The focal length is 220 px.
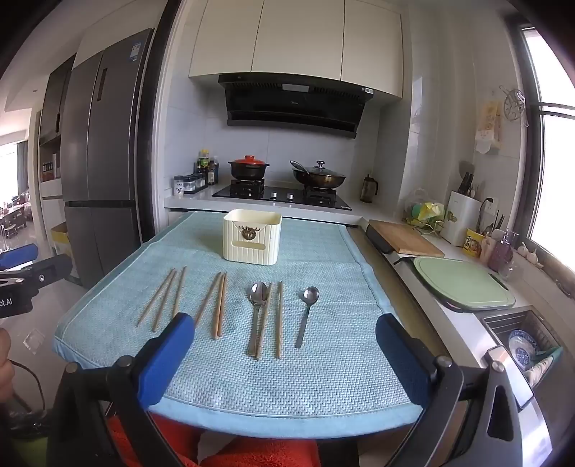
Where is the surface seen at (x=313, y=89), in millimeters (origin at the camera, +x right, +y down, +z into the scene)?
(172, -935, 1047)

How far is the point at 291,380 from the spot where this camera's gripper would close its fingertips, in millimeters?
248

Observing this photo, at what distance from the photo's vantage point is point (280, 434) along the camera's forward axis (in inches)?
8.78

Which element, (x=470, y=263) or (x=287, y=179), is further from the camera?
(x=287, y=179)

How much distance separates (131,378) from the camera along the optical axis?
54mm

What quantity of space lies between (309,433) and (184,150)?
1.42m

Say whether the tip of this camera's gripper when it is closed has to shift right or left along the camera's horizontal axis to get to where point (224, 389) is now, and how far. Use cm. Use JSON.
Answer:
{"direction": "left", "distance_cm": 9.1}

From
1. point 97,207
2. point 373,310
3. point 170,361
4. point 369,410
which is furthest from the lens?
point 97,207

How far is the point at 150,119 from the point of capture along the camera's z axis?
0.79 m

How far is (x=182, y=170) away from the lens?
3.894 feet

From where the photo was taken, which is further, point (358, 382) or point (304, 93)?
point (304, 93)

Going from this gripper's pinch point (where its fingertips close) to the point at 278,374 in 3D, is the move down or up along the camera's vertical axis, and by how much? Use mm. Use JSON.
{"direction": "down", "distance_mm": 167}

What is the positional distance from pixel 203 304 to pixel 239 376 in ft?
0.66

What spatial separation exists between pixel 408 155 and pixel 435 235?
0.45 m

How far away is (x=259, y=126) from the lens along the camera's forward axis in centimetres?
139.1

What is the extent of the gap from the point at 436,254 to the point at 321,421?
67.1cm

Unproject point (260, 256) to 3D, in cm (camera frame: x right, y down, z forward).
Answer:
(-6.8, 2.3, 62.8)

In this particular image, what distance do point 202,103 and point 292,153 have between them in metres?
0.75

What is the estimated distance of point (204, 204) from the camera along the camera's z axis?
1039 millimetres

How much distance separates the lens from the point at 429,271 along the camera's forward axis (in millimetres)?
529

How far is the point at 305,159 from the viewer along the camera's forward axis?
1.48 m

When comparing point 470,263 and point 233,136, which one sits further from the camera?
point 233,136

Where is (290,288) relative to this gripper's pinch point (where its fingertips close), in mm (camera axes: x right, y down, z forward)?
(16, 64, 418)

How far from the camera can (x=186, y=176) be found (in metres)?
1.13

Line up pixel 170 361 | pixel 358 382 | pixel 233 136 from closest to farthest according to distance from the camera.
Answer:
pixel 170 361
pixel 358 382
pixel 233 136

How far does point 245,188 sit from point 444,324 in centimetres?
116.8

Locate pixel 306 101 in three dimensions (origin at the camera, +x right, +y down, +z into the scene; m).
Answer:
(0.136, -0.917, 1.153)
